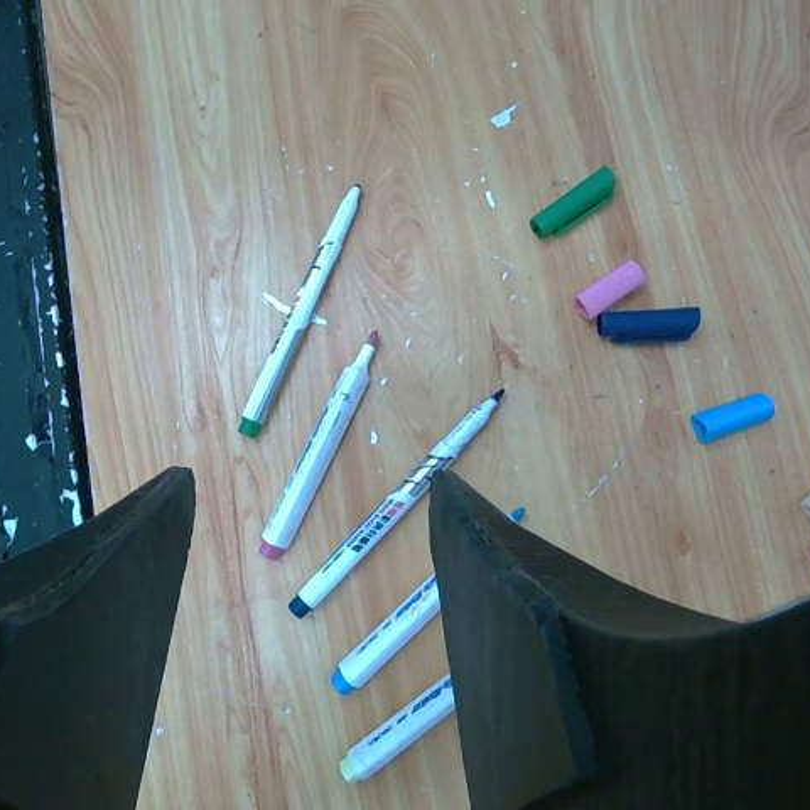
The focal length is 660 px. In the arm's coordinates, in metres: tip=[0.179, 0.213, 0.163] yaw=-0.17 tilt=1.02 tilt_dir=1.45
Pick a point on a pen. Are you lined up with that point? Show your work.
Pen: at (253, 414)
Where the gripper would land, going straight down: (350, 493)
Offset right in the image ≈ -0.044 m
Offset up in the image ≈ 0.035 m
Image right, in the arm's axes = (cos(yaw), sin(yaw)) = (cos(-0.17), sin(-0.17)) = (0.986, -0.169)
Image up, in the arm's axes = (-sin(yaw), cos(yaw)) = (0.169, 0.986)
Move = offset right × image right + offset up × image up = -0.044 × (0.986, -0.169) + 0.035 × (0.169, 0.986) = (-0.037, 0.042) m
Goal = tip + move = (0.179, 0.213) + (-0.037, 0.042) = (0.142, 0.255) m
Length of the move = √((-0.037)² + 0.042²) = 0.056 m
Lined up (within 0.02 m)? 0.056 ≥ 0.02, so no
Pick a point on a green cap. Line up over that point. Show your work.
Green cap: at (591, 194)
Where the gripper would land, going straight down: (350, 493)
Offset right in the image ≈ 0.110 m
Offset up in the image ≈ 0.133 m
Image right, in the arm's axes = (cos(yaw), sin(yaw)) = (cos(-0.17), sin(-0.17)) = (0.986, -0.169)
Image up, in the arm's axes = (-sin(yaw), cos(yaw)) = (0.169, 0.986)
Move = offset right × image right + offset up × image up = 0.110 × (0.986, -0.169) + 0.133 × (0.169, 0.986) = (0.131, 0.113) m
Goal = tip + move = (0.179, 0.213) + (0.131, 0.113) = (0.310, 0.326) m
Length of the move = √(0.131² + 0.113²) = 0.173 m
Lined up before the move (within 0.02 m)? 0.173 ≥ 0.02, so no
